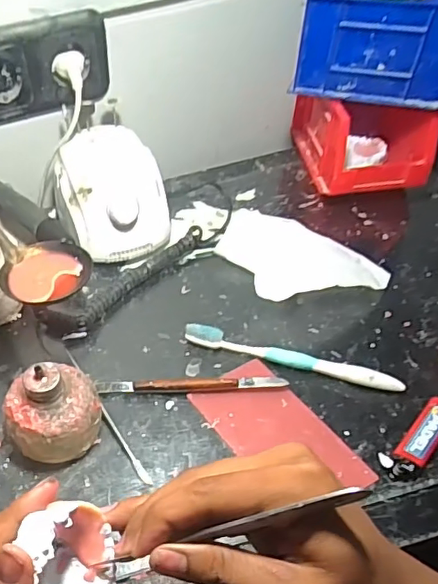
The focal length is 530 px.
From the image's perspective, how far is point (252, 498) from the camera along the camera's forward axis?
9.29 inches

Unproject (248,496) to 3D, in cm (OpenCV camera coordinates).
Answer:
(1.4, 9.3, 23.6)

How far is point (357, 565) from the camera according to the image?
0.766ft

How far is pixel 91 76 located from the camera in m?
0.609

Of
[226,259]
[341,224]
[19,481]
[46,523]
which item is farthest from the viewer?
[341,224]

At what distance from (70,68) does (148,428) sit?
1.218 ft

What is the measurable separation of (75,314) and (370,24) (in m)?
0.371

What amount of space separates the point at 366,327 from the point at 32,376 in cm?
30.8

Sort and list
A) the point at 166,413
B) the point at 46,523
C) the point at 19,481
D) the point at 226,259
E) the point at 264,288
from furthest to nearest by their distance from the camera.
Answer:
the point at 226,259, the point at 264,288, the point at 166,413, the point at 19,481, the point at 46,523

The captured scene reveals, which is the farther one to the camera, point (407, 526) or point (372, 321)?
point (372, 321)

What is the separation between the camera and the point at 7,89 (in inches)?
23.02

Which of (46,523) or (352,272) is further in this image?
(352,272)

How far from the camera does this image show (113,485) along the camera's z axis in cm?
38.6

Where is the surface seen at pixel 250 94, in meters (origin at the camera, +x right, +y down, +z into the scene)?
(0.028, -0.217, 0.718)

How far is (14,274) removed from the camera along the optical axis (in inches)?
16.05

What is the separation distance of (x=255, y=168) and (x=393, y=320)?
0.277m

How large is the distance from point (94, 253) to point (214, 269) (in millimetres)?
124

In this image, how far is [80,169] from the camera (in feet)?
1.885

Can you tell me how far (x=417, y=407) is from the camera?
0.460 metres

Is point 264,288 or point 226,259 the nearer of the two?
point 264,288

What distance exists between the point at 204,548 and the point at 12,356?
31.1 cm

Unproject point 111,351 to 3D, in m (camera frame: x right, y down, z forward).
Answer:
(-0.100, 0.055, 0.493)

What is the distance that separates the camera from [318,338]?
0.514m
